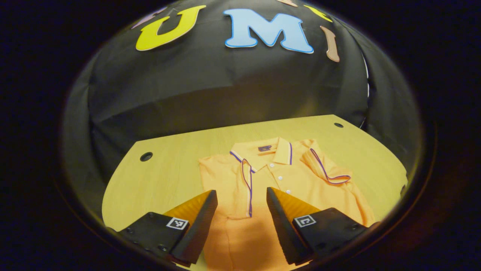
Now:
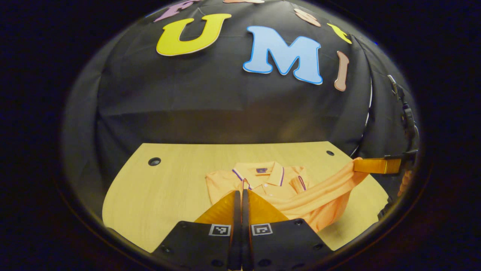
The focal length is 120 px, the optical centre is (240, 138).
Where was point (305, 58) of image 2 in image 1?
[290, 30]
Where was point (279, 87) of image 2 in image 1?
[268, 57]
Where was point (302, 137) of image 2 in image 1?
[305, 111]
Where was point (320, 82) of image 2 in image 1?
[311, 52]
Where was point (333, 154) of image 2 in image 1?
[342, 126]
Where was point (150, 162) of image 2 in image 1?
[142, 158]
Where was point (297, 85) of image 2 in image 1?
[288, 55]
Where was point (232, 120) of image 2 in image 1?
[223, 99]
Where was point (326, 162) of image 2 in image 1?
[336, 134]
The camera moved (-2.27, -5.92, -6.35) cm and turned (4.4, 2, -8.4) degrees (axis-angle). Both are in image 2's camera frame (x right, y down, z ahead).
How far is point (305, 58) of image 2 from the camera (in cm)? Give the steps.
In image 1: (290, 30)
Lens distortion: too large to triangulate
Depth by eye ≈ 39.6 cm
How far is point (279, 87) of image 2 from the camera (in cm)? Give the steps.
In image 1: (268, 57)
Lens distortion: too large to triangulate
Depth by eye ≈ 46.6 cm
